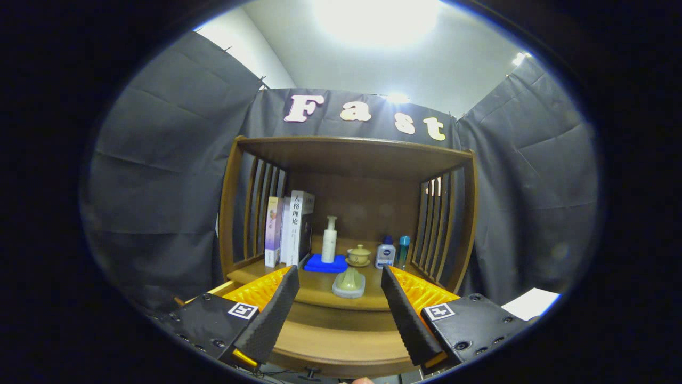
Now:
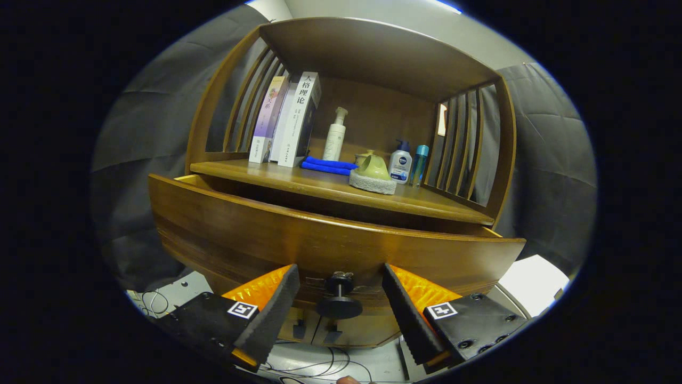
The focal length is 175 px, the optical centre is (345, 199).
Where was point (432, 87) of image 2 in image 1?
[412, 174]
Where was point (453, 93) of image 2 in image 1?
[432, 176]
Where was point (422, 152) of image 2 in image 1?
[404, 242]
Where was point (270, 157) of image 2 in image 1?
[281, 259]
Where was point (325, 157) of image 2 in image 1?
[323, 257]
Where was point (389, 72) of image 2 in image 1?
[368, 169]
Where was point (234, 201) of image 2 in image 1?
hidden
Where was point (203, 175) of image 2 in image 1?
[237, 283]
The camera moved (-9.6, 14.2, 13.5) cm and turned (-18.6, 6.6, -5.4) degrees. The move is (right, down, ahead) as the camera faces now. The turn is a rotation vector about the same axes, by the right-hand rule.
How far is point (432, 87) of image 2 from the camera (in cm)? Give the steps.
In image 1: (412, 174)
Lens distortion: too large to triangulate
Depth: about 37.7 cm
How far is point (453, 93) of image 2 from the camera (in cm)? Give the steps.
In image 1: (432, 176)
Lens distortion: too large to triangulate
Depth: about 36.5 cm
